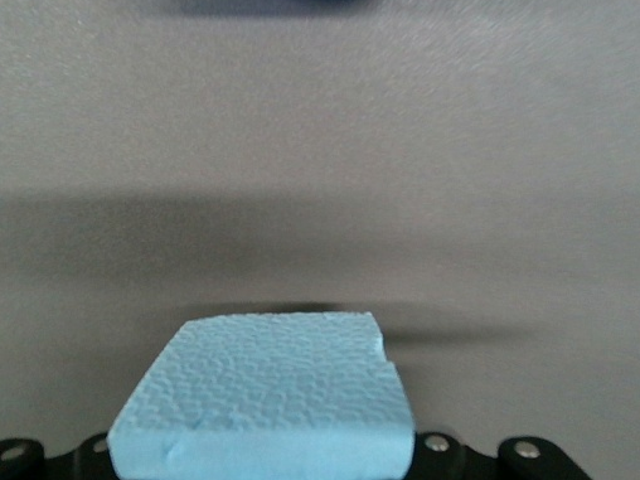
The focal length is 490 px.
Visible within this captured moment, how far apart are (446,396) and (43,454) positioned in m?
0.131

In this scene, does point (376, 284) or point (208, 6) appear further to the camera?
point (376, 284)

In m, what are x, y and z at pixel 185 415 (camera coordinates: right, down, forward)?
(-0.027, 0.035, 0.097)

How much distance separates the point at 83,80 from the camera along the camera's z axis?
0.154 metres

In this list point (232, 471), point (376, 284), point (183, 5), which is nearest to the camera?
point (232, 471)

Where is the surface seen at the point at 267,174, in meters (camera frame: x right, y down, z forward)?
(-0.017, -0.022, 0.162)

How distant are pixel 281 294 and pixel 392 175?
56 millimetres

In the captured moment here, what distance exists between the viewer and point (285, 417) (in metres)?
0.096

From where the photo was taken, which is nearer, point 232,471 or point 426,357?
point 232,471

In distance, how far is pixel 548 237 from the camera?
6.60 inches

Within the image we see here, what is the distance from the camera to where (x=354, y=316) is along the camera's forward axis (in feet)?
0.496

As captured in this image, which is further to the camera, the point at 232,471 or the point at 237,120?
the point at 237,120

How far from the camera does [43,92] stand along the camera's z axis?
154mm

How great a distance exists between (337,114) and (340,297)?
0.063 meters

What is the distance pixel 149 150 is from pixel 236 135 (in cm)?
3.0

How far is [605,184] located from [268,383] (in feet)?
0.425

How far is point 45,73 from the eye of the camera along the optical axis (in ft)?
0.502

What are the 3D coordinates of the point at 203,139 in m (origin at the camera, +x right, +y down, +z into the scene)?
(-0.038, -0.033, 0.159)

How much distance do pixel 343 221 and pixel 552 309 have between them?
0.080 m

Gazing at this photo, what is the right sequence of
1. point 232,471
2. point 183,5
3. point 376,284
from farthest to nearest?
point 376,284 > point 183,5 > point 232,471

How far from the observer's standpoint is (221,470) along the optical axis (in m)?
0.092

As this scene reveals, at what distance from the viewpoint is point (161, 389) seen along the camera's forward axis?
10.8 centimetres

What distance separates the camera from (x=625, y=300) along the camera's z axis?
173 millimetres
